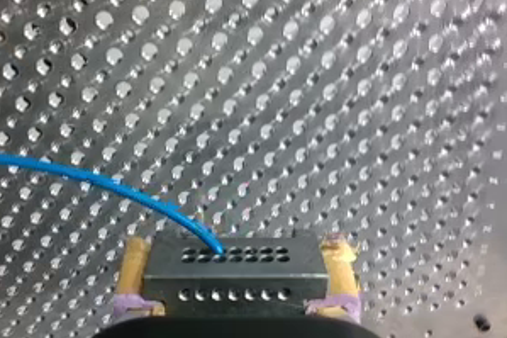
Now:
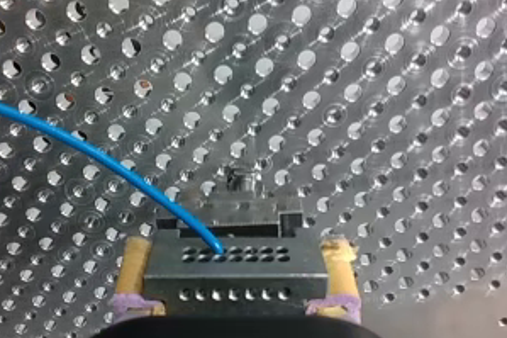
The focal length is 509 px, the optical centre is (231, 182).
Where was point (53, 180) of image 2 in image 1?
[45, 242]
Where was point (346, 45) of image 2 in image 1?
[267, 154]
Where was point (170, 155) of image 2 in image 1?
[137, 225]
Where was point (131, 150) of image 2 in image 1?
[107, 222]
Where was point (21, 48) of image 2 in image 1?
[23, 152]
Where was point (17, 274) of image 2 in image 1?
[15, 309]
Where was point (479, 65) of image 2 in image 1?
[361, 168]
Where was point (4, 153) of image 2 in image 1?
[7, 223]
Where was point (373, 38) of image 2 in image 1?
[286, 150]
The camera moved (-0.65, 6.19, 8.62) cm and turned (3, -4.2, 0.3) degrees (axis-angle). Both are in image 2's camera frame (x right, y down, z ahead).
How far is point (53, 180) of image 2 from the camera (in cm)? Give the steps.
Same point in image 1: (45, 242)
Lens distortion: small
With the camera's turn undone = (45, 242) rotated by (-3, 4.2, -0.3) degrees = (85, 268)
Disparity in y = 268 - 180 = 88 px
Pixels from centre = 268 - 182 = 86 px
Depth = (focal length * move down - pixels from centre * move ahead) / disparity = (509 * 6.19 - 86 * 8.62) / 88 = (3150.71 - 741.32) / 88 = 2409.39 / 88 = 27.4 cm
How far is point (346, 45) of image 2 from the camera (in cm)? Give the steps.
Same point in image 1: (267, 154)
Lens distortion: small
With the camera's turn undone = (267, 154) rotated by (-3, 4.2, -0.3) degrees = (305, 180)
Disparity in y = 180 - 45 = 135 px
Pixels from centre = 180 - 182 = -2 px
Depth = (focal length * move down - pixels from centre * move ahead) / disparity = (509 * 6.19 - (-2) * 8.62) / 135 = (3150.71 - (-17.24)) / 135 = 3167.95 / 135 = 23.5 cm
